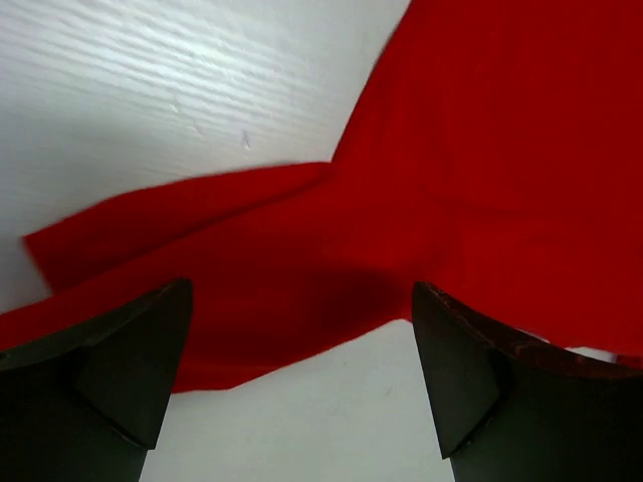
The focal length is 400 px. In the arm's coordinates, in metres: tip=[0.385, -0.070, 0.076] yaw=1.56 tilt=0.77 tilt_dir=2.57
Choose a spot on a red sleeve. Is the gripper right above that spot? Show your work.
Red sleeve: pixel (252, 242)
Going straight down, the gripper lands at: (259, 258)
Gap right in the image ≈ -0.003 m
Gap up in the image ≈ 0.008 m
Image right, in the arm's axes = (cos(yaw), sin(yaw)) = (cos(1.56), sin(1.56)) = (0.011, 1.000)
Image up, in the arm's axes = (-sin(yaw), cos(yaw)) = (-1.000, 0.011)
Move = gap right × image right + gap up × image up = -0.003 × (0.011, 1.000) + 0.008 × (-1.000, 0.011) = (-0.008, -0.003) m
Goal = tip + move = (0.385, -0.070) + (-0.008, -0.003) = (0.377, -0.073) m
Distance to move = √((-0.008)² + (-0.003)²) = 0.009 m
Lined up (within 0.02 m)? 0.009 < 0.02, so yes
